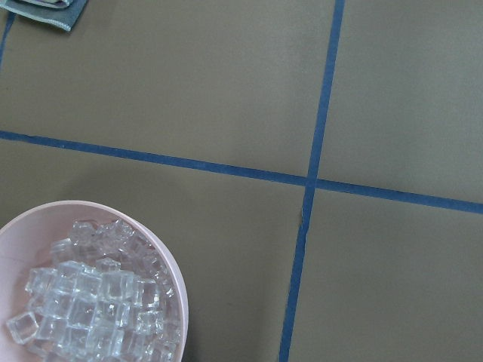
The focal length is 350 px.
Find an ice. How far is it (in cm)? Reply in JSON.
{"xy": [23, 326], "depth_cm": 33.5}
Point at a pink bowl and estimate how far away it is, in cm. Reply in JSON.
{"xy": [27, 237], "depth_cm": 32.8}
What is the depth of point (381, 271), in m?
0.349
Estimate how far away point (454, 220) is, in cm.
34.5
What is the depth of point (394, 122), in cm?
36.5
